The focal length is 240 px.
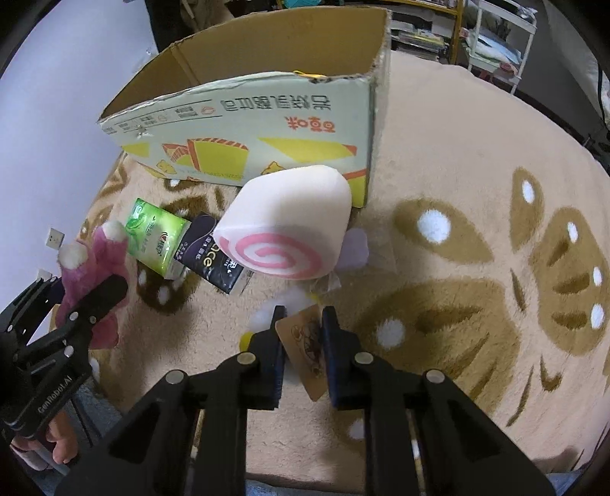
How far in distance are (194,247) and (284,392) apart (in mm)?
130

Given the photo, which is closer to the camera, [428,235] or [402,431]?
[402,431]

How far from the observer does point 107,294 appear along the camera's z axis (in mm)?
112

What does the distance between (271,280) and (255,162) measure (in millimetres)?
86

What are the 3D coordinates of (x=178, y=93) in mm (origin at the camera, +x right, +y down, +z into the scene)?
(-67, -86, 91)

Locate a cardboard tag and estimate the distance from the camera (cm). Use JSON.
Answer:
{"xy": [305, 347], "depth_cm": 9.8}

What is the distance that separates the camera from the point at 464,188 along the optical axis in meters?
0.16

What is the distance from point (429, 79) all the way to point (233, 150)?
275mm

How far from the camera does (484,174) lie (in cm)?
16.1

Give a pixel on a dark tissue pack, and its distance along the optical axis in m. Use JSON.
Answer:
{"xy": [209, 257], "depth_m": 0.169}

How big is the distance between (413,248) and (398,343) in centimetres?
6.8

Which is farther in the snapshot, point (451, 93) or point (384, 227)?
point (451, 93)

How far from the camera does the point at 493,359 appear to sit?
12.0cm

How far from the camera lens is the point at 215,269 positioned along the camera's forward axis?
6.55 inches

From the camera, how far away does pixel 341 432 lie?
0.13m

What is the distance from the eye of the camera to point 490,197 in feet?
0.51

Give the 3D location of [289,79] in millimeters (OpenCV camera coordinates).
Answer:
(-6, -70, 77)

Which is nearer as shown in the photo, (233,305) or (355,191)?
(355,191)

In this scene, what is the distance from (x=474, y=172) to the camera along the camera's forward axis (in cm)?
16.3
